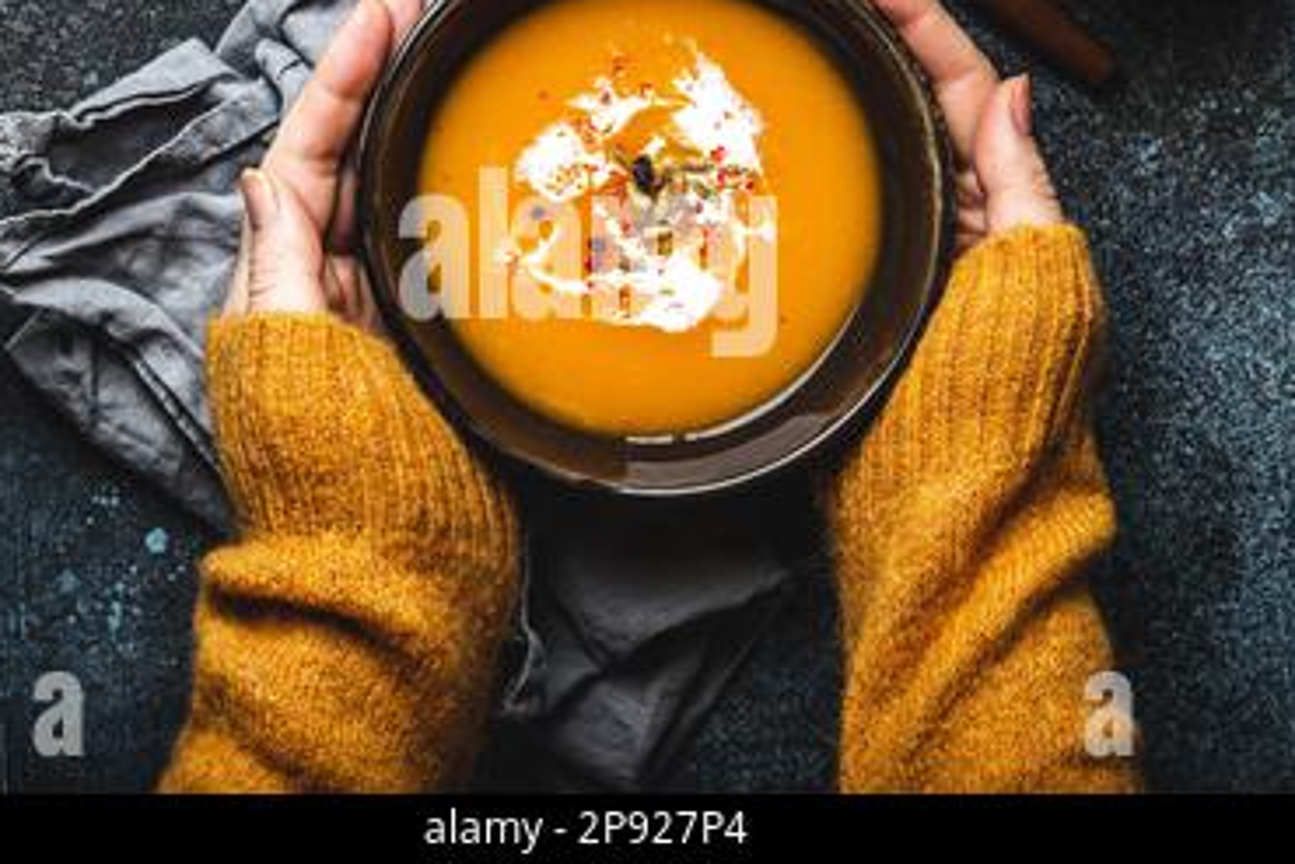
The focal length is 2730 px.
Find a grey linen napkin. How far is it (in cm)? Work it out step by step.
Position in the image: (148, 393)
Edges: (8, 113), (701, 715)
Span in pixels = sqrt((701 - 8)^2 + (715 - 113)^2) = 918 px
True span: about 26.9 cm
Depth = focal length * true span / span in pixels = 2730 * 26.9 / 918 = 80.0 cm
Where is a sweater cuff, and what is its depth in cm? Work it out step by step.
Position in the image: (344, 438)
Edges: (208, 351), (512, 550)
Span in pixels = sqrt((512 - 208)^2 + (550 - 351)^2) = 363 px
True span: about 10.0 cm
Depth = focal length * true span / span in pixels = 2730 * 10.0 / 363 = 75.2 cm
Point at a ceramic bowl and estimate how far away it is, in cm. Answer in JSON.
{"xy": [901, 194], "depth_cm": 75.2}
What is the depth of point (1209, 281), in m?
0.816
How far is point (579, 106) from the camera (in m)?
0.752
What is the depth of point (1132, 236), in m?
0.814
